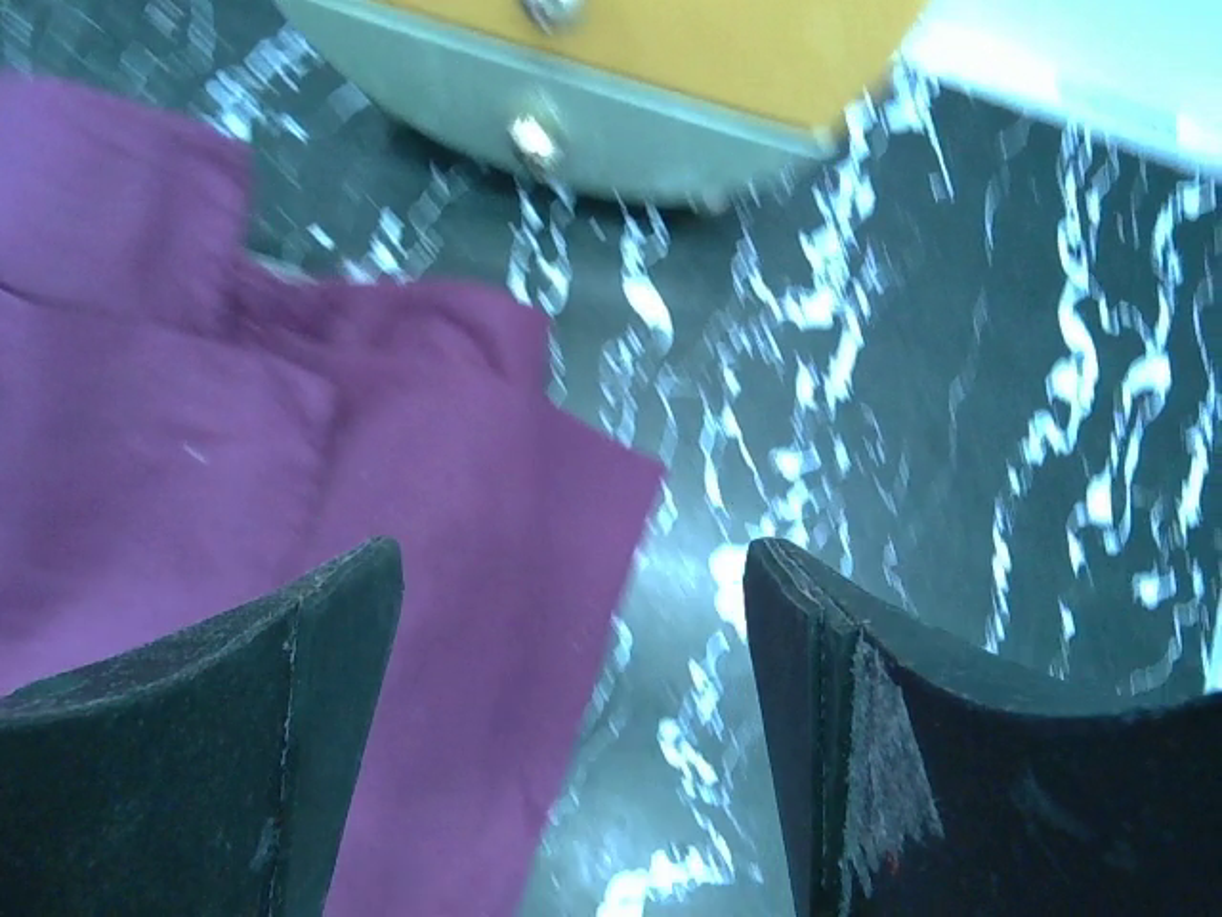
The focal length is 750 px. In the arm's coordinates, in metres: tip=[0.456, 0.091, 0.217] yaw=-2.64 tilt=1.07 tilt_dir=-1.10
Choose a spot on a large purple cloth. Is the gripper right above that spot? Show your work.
Large purple cloth: pixel (218, 425)
Where the gripper would land: (561, 581)
Offset right in the picture ≈ -0.133 m
Offset up in the picture ≈ 0.058 m
Picture right, in the arm's axes = (cos(yaw), sin(yaw)) = (cos(-2.64), sin(-2.64)) = (-0.877, -0.481)
Picture up, in the arm's axes = (-sin(yaw), cos(yaw)) = (0.481, -0.877)
Move = offset right · picture right + offset up · picture up = -0.133 · (-0.877, -0.481) + 0.058 · (0.481, -0.877) = (0.145, 0.013) m
New position = tip + move = (0.456, 0.091) + (0.145, 0.013) = (0.601, 0.104) m
Distance to move = √(0.145² + 0.013²) = 0.146 m
Lined up (within 0.02 m)? 0.146 ≥ 0.02, so no
